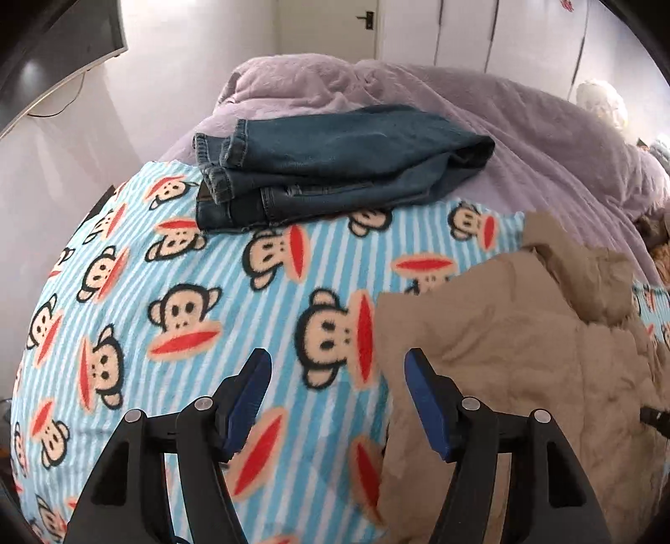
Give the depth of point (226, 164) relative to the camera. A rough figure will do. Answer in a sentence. From where the picture was taken, point (226, 164) is about 22 centimeters away.
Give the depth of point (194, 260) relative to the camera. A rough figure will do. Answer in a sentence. From where the picture was taken, point (194, 260) is about 23 centimeters away.
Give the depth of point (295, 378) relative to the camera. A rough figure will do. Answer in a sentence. From where the picture was taken, point (295, 378) is about 18 centimeters away.
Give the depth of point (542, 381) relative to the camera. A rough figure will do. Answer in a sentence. From where the picture was taken, point (542, 381) is about 14 centimeters away.
